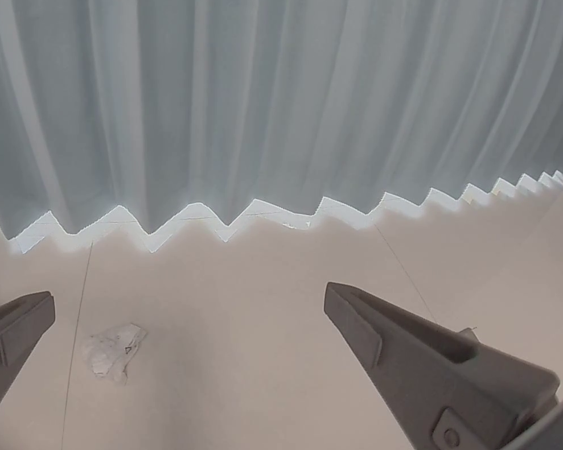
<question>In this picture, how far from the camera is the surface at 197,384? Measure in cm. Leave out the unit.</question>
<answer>52.2</answer>
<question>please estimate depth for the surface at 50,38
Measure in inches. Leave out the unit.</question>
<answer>12.7</answer>
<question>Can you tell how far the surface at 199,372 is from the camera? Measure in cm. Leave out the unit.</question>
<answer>53.7</answer>
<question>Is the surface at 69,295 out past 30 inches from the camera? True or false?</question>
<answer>False.</answer>
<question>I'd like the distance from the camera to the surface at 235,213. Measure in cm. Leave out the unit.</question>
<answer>74.2</answer>
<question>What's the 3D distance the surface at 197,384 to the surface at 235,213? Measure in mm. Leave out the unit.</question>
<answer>398</answer>
